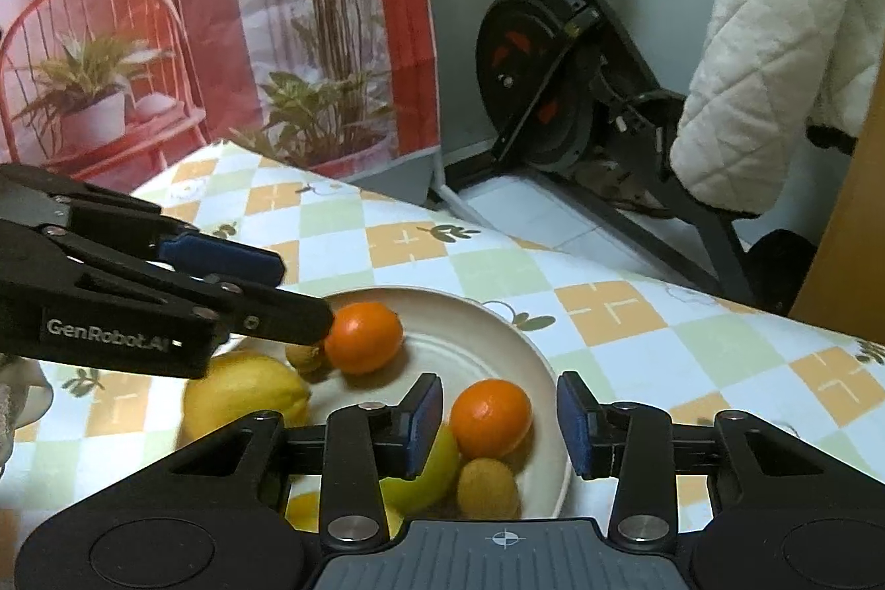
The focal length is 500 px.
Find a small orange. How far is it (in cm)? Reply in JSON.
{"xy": [490, 419], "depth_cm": 20.6}
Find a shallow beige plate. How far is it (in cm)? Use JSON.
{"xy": [454, 338], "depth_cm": 27.0}
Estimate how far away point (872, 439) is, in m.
0.210
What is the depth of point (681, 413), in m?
0.241
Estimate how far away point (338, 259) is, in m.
0.350
